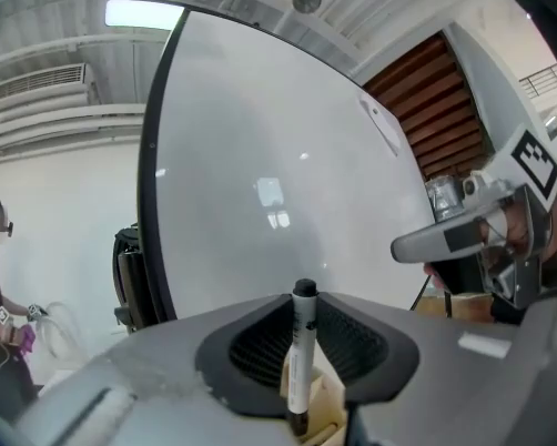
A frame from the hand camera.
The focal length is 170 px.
Operator: Compare the depth of the marker at [299, 358] and the spot at [154, 131]. Which is farther?
Robot: The spot at [154, 131].
Operator: How far into the scene is the whiteboard at [272, 188], counting from the camera? A rough figure will do. Write numbers in words.
Robot: Twenty-three centimetres.
Operator: closer one? the spot at [204, 274] / the spot at [311, 270]
Robot: The spot at [204, 274].
Operator: Is the spot at [344, 74] less than 24 centimetres away from where the picture was taken?
Robot: No.
Operator: which is deeper the spot at [330, 353] or the spot at [265, 113]
Robot: The spot at [265, 113].
